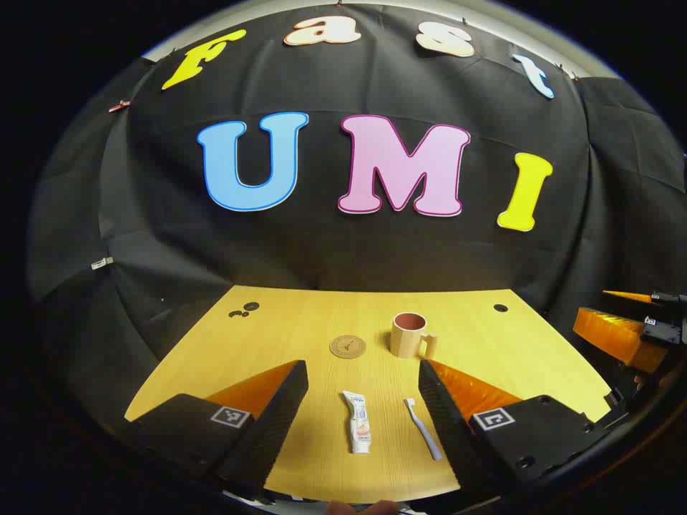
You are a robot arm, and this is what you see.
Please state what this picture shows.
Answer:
The picture shows a wide-angle view of a gripper over a wooden table with a mug, a coaster, a toothpaste tube and a toothbrush, in front of a black backdrop with colorful letters.
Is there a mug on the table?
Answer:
Yes, there is.
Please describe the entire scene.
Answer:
A light wooden table holds a beige mug with a reddish-brown interior, a round brown coaster, a toothpaste tube and a toothbrush. Behind it hangs a black cloth backdrop bearing colorful letters that spell "Fast UMI". The black and orange fingers of a gripper extend into the foreground from both sides.
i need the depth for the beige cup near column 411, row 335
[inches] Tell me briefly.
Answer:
Roughly 17.5 inches from the viewpoint.
